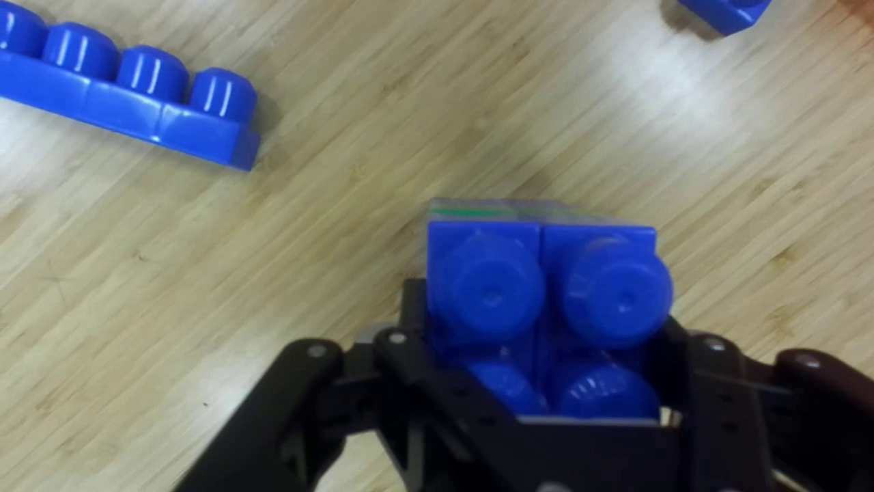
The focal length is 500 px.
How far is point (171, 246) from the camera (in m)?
0.247
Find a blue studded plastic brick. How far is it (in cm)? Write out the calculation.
Pixel: (68, 76)
Endpoints: (112, 130), (138, 46)
Apparent span = sqrt((138 - 112)^2 + (130 - 46)^2) = 88 px
Real span ≈ 3.7 cm
Depth = focal length * real span / apparent span = 500 * 3.7 / 88 = 21.0 cm
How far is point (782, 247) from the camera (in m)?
0.258
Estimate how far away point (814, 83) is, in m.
0.244
